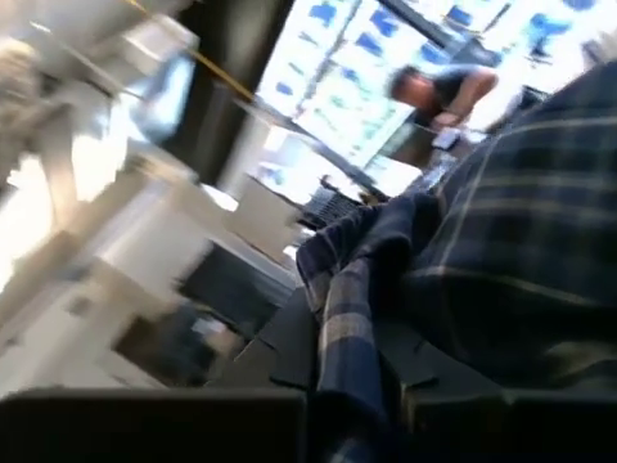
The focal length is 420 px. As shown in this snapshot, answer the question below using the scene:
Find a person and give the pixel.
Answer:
(442,93)

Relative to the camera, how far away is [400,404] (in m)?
0.059

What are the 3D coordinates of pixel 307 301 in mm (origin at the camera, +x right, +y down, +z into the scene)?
(0, 16, 94)

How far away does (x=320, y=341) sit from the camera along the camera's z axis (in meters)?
0.076

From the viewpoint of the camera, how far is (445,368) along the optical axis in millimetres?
64

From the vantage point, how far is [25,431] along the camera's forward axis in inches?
1.30

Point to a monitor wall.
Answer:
(378,64)

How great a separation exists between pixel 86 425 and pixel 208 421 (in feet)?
0.034

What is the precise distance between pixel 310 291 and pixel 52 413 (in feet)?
0.232

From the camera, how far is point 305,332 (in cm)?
7.7

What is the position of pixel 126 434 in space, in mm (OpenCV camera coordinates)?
(-15, 17, 33)

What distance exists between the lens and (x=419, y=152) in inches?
96.77

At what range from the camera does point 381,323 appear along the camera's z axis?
82 millimetres

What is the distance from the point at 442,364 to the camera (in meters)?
0.066
